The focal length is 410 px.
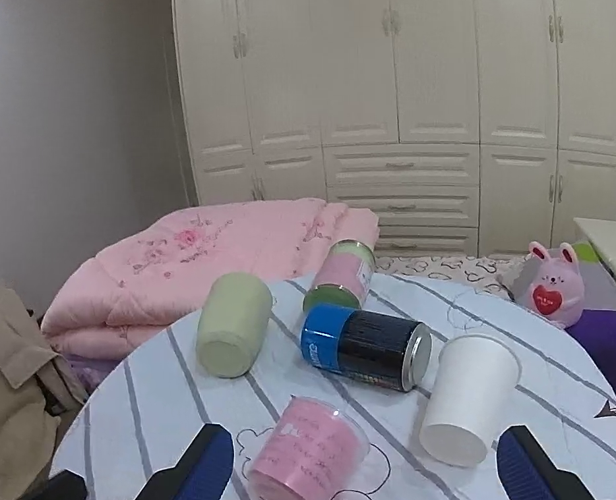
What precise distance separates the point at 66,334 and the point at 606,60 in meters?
2.484

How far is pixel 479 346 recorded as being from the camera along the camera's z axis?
28.4 centimetres

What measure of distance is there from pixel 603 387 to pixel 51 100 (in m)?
3.091

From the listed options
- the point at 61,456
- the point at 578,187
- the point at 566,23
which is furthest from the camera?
the point at 578,187

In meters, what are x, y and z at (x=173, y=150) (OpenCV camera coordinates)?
(-1.278, -0.973, 3.656)

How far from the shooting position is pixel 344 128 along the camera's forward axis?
2.002 m

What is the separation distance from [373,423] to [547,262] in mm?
486

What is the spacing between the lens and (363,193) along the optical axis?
2.093 m

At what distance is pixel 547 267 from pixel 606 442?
17.14 inches

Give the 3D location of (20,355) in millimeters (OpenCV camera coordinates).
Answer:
(-659, 195, 730)

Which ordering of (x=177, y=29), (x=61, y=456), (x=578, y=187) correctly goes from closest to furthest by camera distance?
(x=61, y=456) → (x=578, y=187) → (x=177, y=29)

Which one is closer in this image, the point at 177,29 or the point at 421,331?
the point at 421,331

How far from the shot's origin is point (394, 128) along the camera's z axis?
1925 millimetres

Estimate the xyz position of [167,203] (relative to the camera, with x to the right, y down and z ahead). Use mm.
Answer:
(-1287, -462, 3587)

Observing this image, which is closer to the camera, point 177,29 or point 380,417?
point 380,417

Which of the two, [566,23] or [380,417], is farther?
[566,23]

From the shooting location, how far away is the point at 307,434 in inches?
9.54

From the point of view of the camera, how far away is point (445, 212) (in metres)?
1.985

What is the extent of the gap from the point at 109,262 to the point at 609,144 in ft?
7.224

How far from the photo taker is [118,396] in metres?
0.394

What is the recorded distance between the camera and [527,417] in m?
0.280

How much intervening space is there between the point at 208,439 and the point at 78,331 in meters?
1.214

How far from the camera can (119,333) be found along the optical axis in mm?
1048
